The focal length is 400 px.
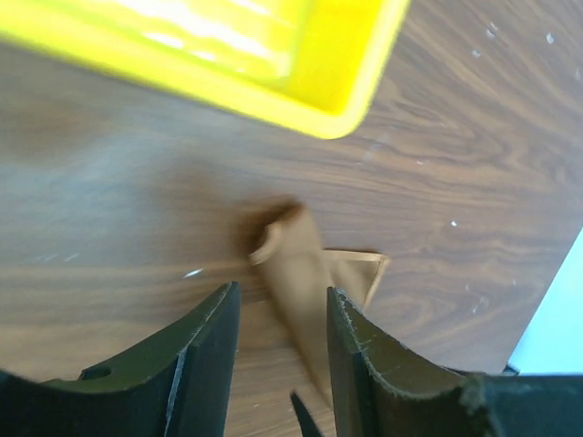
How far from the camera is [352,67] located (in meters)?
0.20

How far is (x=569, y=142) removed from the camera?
47.9cm

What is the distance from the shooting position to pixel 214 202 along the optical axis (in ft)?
0.83

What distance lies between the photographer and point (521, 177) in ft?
1.48

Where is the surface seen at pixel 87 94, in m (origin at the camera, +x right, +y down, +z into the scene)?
(-0.097, -0.059, 0.193)

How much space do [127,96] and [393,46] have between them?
0.592 ft

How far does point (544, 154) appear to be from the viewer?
1.502 ft

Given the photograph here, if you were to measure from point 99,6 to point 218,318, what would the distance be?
0.515 ft

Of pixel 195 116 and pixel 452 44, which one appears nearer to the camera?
pixel 195 116

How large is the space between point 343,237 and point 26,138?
22.4 centimetres

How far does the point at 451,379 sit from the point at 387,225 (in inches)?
11.61

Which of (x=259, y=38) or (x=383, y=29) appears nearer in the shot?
(x=383, y=29)

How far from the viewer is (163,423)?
6.5cm

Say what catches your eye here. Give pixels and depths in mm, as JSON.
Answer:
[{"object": "napkin", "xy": [300, 276], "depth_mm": 300}]

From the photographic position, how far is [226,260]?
0.28 m

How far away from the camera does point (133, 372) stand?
72mm

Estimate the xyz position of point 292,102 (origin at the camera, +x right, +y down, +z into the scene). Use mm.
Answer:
(0, -52, 182)
